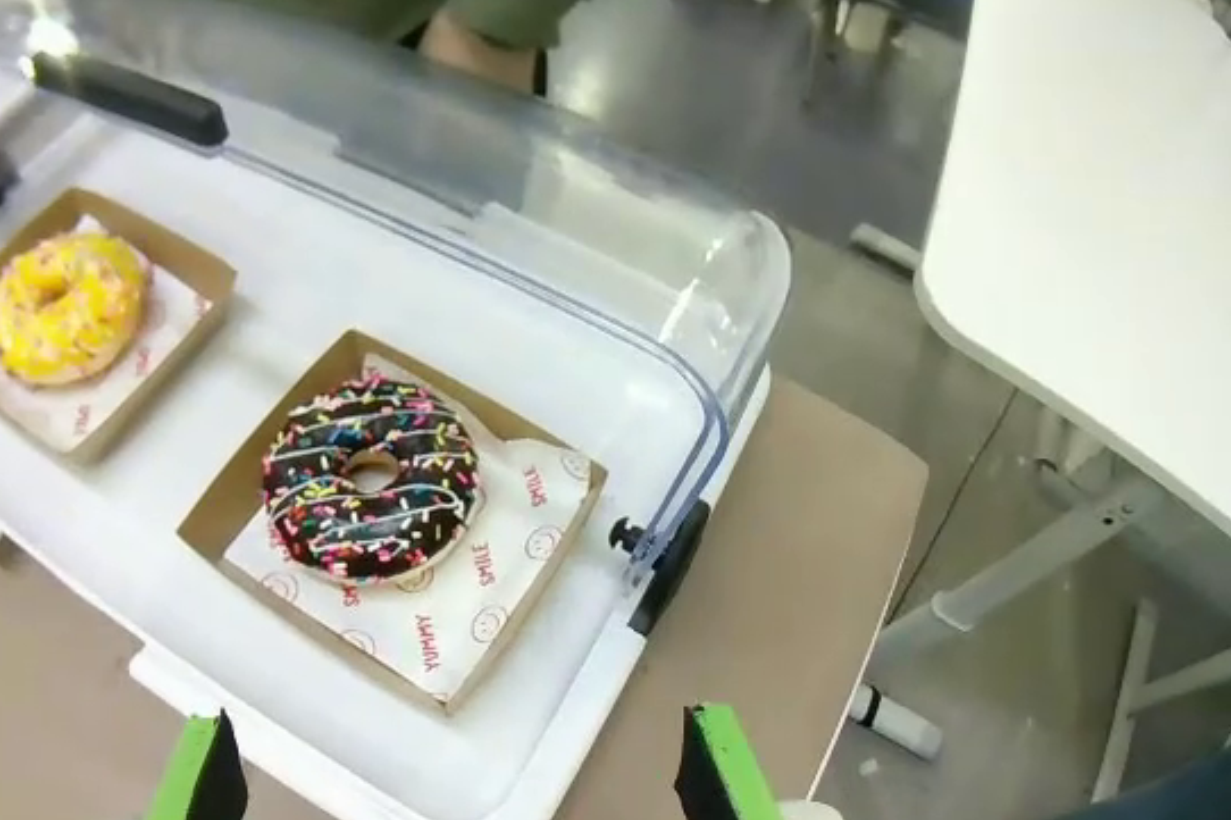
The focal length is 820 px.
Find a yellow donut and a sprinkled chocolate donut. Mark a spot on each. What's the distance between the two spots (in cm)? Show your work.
Yellow donut: pixel (64, 305), depth ≈ 36.9 cm
Sprinkled chocolate donut: pixel (357, 537), depth ≈ 33.0 cm
Offset in the image plane ≈ 19.8 cm
Depth offset = 36.9 − 33.0 = 3.9 cm
Total distance = √(offset in the image plane² + depth offset²) = √(19.8² + 3.9²) = 20.2 cm
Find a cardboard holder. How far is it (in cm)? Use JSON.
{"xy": [230, 498], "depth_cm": 35.1}
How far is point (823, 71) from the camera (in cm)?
202.2
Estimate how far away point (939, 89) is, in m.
2.081
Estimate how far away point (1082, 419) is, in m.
0.460
